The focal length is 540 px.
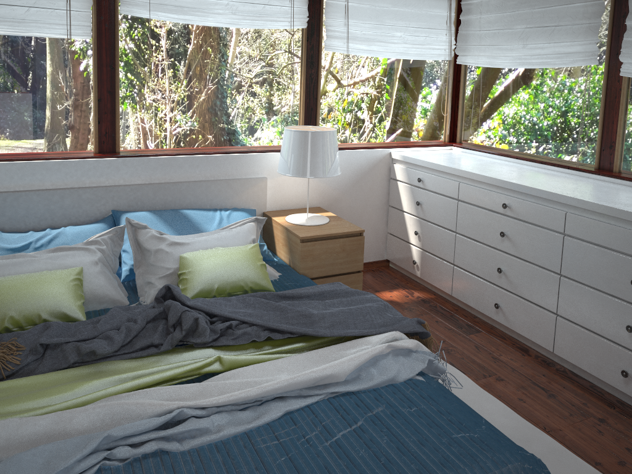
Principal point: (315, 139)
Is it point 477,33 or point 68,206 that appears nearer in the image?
point 68,206

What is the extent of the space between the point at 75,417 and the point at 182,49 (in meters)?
2.26

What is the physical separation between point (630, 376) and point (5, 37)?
3551 mm

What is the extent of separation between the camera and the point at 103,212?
3.14m

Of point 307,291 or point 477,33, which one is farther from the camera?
point 477,33

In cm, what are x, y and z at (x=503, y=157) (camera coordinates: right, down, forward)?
(133, 13, 382)

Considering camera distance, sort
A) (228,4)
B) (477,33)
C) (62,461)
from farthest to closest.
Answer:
(477,33) > (228,4) > (62,461)

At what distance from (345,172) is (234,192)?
849 millimetres

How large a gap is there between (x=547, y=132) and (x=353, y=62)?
1.43m

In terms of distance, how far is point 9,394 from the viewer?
1.73 m

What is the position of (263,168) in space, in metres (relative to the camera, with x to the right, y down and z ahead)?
(-0.35, 0.19, 3.59)

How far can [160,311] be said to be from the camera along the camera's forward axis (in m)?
2.16

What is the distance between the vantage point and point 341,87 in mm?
3944

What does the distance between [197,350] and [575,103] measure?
272cm

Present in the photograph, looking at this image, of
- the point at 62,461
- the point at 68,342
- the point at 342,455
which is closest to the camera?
the point at 62,461

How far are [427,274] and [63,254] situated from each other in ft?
7.48

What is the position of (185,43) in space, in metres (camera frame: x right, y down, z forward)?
(-0.83, -0.61, 3.40)

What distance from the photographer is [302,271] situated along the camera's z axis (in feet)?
10.1

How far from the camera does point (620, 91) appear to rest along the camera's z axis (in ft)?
10.4

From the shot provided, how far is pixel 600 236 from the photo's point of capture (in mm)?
2513

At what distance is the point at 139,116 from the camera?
3330 millimetres

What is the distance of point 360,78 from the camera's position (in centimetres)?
401

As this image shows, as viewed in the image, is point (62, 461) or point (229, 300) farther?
point (229, 300)
